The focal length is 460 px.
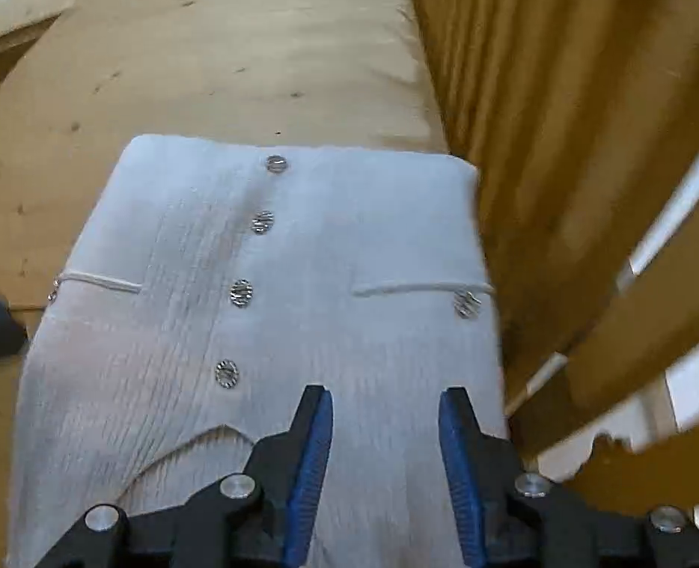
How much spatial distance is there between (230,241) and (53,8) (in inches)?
36.82

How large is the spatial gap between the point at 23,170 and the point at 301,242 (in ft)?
1.359

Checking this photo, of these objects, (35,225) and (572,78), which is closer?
(572,78)

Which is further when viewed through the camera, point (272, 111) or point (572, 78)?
point (272, 111)

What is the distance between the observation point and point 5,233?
356 mm

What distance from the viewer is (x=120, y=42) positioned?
0.535m

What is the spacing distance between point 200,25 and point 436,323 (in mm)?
571

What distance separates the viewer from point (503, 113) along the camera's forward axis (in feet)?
0.795

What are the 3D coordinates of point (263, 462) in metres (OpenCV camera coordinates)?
(-0.017, 0.035, 0.083)

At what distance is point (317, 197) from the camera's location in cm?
20.2

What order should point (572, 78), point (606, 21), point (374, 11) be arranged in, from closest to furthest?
point (606, 21)
point (572, 78)
point (374, 11)

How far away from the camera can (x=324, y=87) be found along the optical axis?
17.02 inches

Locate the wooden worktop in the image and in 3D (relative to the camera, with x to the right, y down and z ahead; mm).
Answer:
(247, 28), at (-137, -329, 517)

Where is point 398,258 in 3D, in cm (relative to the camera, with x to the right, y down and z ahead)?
(2.0, -1.0, 18.4)

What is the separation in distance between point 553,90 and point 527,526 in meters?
0.181

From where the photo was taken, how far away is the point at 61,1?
2.279 ft

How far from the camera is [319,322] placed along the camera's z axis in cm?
17.7

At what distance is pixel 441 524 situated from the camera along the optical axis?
0.141 metres
